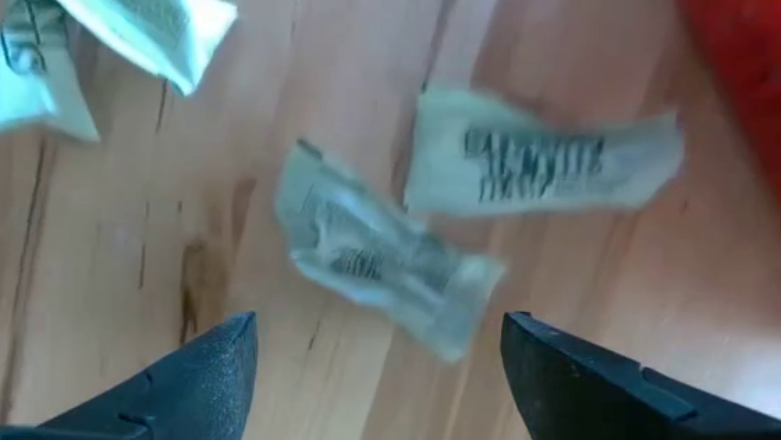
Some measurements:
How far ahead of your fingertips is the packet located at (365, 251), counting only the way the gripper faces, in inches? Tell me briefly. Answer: The packet located at (365, 251): 0.4 inches.
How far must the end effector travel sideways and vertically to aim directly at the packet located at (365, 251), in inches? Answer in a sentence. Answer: Slide 0.2 inches left and 0.6 inches up.
